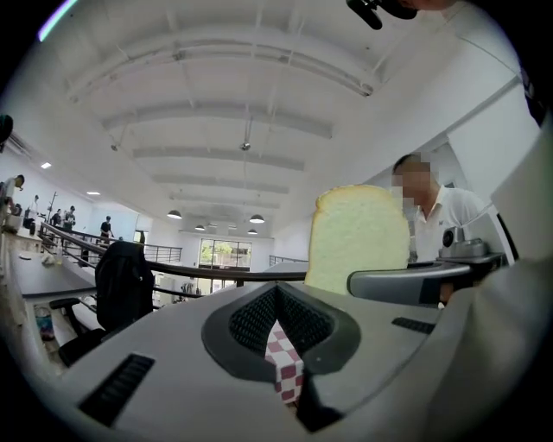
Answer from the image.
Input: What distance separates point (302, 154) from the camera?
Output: Approximately 10.2 feet.
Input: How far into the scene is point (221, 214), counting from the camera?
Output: Approximately 21.0 feet.
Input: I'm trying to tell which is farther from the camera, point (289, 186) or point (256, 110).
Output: Point (289, 186).
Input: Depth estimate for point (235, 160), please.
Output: Approximately 10.6 feet.
